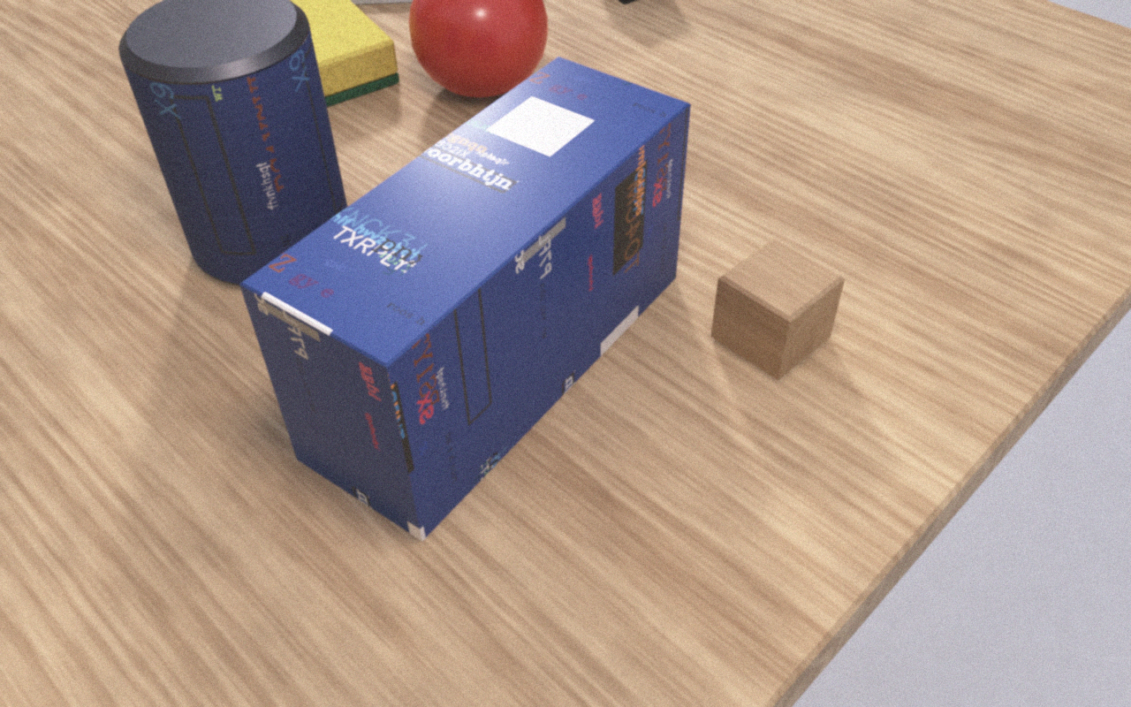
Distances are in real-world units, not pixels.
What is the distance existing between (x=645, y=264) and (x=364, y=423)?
14.8cm

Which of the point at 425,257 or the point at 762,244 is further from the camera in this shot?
the point at 762,244

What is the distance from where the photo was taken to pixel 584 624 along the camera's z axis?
335 millimetres

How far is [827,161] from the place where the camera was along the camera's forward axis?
0.52m

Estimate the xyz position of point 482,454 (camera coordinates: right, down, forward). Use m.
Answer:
(-0.030, 0.037, 0.368)

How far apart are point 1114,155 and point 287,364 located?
1.407 ft

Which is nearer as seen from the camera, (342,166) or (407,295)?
(407,295)

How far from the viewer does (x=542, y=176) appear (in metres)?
0.36

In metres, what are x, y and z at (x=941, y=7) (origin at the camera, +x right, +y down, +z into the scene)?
(0.235, -0.216, 0.629)

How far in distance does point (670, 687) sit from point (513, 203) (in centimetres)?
16.8

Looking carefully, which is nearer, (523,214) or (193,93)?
(523,214)

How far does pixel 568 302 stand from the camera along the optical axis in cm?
37.4

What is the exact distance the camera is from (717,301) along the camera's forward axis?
0.41 m

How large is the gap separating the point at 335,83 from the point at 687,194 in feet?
0.68

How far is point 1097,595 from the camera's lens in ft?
4.02

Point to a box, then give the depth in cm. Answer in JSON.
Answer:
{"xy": [473, 288], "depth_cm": 31.6}

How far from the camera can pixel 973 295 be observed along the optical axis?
1.457 ft

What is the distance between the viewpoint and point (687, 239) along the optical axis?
1.556 feet
